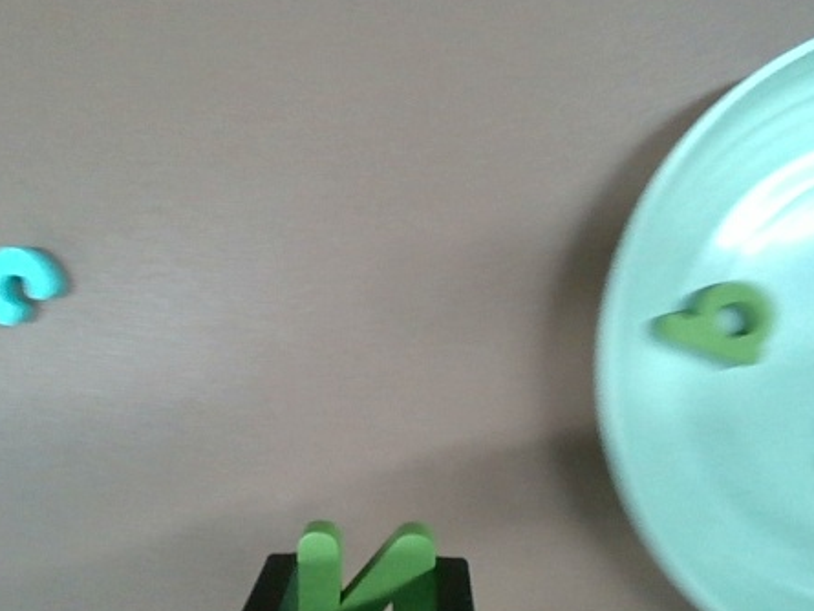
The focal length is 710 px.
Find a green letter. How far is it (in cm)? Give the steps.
Position in the image: (397, 578)
Endpoints: (299, 599), (434, 599)
Apparent span = 434 − 299 = 135 px
Real span ≈ 2.8 cm
Depth = focal length × real span ÷ apparent span = 710 × 2.8 ÷ 135 = 14.7 cm
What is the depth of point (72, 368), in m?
0.233
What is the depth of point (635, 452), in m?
0.210
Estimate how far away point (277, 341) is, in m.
0.231
